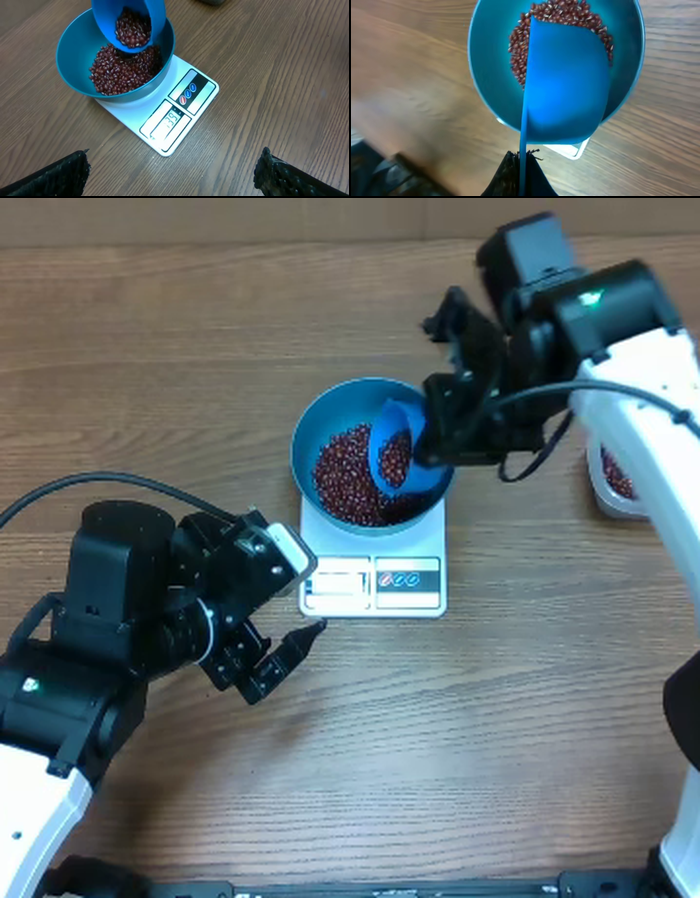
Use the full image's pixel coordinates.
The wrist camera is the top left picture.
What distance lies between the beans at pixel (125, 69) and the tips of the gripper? 21.3 cm
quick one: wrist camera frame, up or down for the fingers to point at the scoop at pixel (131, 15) Up
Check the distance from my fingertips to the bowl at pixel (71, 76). 22.0 cm
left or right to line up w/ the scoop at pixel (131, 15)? Left
